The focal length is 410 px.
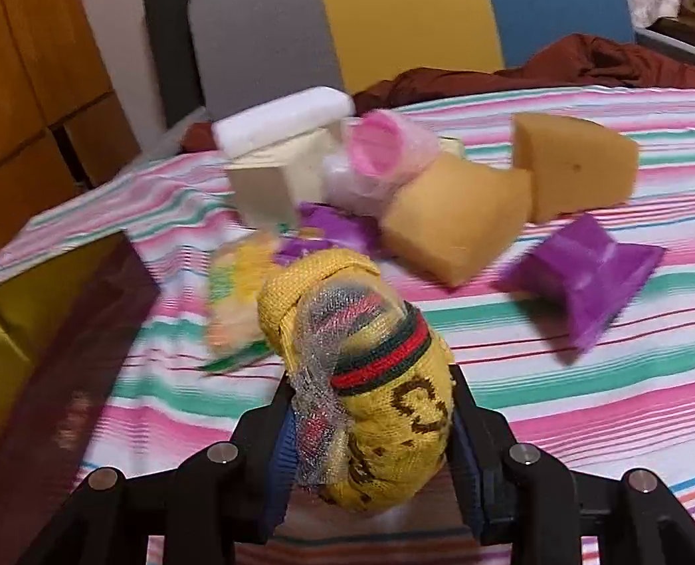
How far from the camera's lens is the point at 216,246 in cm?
29.1

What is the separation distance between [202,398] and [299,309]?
0.350 ft

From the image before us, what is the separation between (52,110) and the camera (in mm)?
934

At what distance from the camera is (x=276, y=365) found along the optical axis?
0.186 metres

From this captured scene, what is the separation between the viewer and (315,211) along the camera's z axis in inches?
9.13

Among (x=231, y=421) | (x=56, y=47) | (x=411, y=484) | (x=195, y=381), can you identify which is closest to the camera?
(x=411, y=484)

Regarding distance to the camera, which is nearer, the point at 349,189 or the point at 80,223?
the point at 349,189

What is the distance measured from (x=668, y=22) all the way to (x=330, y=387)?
1.276m

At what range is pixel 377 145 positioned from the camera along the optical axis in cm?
19.4

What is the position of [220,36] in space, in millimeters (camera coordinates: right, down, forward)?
(-336, -627, 881)

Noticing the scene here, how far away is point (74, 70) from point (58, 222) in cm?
86.1

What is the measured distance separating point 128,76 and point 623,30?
1563 millimetres

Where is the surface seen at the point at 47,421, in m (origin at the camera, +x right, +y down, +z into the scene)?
(-0.147, 0.069, 0.151)

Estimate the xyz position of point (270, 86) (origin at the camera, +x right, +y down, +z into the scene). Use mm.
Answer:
(-196, -483, 918)

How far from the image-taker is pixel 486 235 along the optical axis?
0.608 ft

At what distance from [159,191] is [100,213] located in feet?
0.461

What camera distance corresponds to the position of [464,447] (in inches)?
3.22

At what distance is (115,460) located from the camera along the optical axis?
162mm

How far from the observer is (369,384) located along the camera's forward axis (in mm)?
90

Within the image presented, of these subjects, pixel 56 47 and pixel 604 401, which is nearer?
pixel 604 401

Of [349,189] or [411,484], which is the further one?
[349,189]

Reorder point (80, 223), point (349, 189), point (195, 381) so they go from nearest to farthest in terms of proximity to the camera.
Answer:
point (195, 381), point (349, 189), point (80, 223)

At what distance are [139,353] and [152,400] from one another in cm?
5.7
